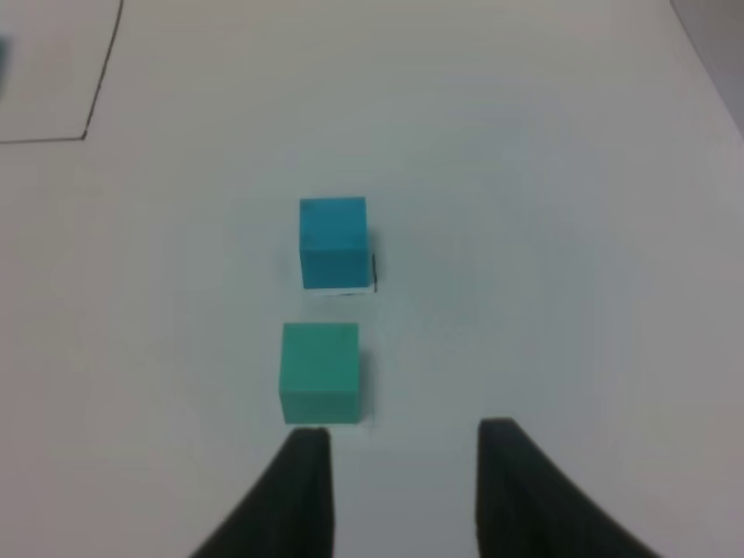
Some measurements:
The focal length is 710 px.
**What does the sky-blue cube located at <334, 241> measure across? No need to be exact.**
41 mm

**Now find how far the sky-blue cube located at <334, 241> is from the teal-green cube located at <320, 372>. No need to be exact.**
86 mm

**camera to the sky-blue cube located at <334, 241> distance pls
No need to be exact.**
410 mm

